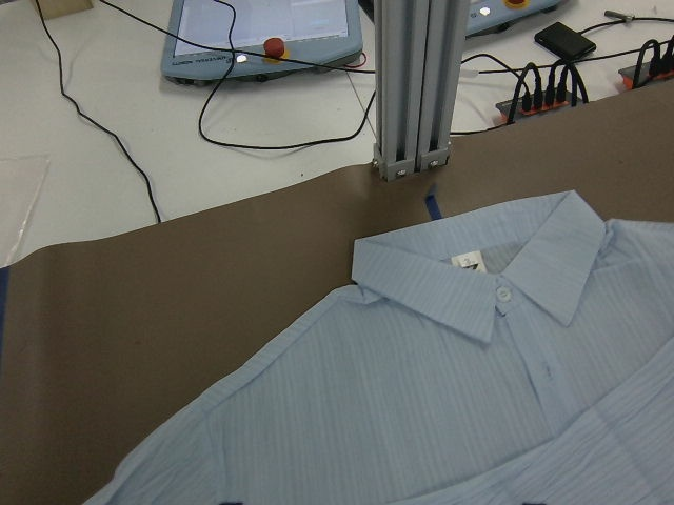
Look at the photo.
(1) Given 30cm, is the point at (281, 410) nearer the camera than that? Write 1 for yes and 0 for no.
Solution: 0
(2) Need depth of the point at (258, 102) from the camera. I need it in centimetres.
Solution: 69.3cm
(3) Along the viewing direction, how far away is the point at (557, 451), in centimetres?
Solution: 33.5cm
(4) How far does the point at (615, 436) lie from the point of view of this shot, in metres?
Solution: 0.338m
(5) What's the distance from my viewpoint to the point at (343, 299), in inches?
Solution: 16.1in
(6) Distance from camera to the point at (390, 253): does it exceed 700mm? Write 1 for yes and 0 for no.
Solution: 0
